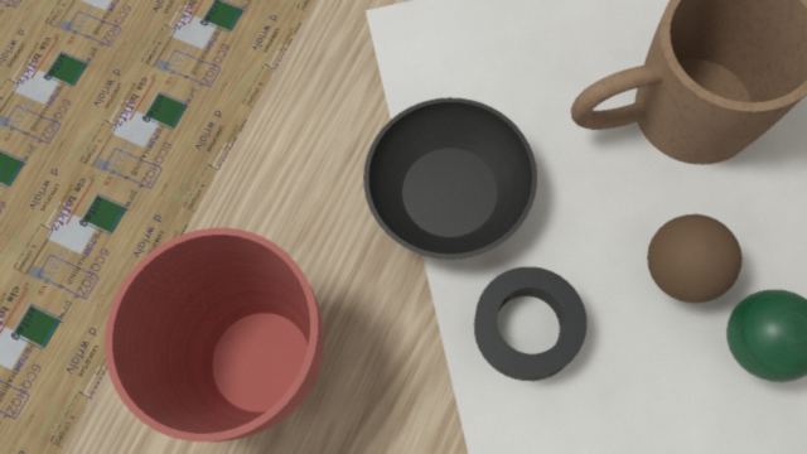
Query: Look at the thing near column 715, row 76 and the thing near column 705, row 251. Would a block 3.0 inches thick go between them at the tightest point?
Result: No
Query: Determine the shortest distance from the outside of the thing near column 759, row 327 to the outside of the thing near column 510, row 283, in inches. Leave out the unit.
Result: 2.6
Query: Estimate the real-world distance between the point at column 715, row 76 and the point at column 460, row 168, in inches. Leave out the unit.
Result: 5.9
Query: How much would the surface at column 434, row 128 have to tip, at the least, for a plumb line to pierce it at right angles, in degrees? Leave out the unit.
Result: 51
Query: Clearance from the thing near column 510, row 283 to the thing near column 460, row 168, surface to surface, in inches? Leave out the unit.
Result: 0.5
